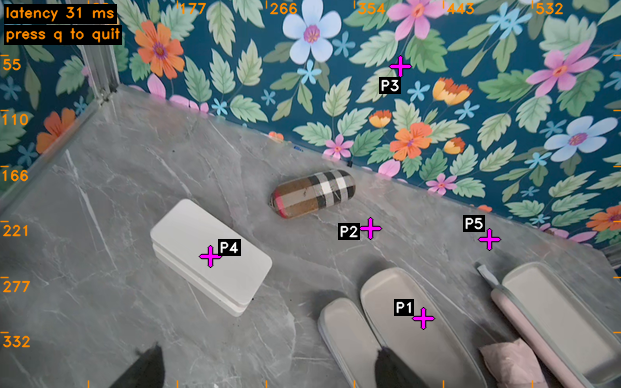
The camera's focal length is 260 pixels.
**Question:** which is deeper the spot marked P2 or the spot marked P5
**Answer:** spot marked P5

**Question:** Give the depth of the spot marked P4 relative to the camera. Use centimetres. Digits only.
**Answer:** 29.4

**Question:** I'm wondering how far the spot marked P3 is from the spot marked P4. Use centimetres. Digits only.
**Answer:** 39.8

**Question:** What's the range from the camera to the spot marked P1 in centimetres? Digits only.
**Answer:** 40.2

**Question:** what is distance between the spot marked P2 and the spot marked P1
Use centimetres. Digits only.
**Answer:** 15.4

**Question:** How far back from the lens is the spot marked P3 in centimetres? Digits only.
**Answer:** 45.6

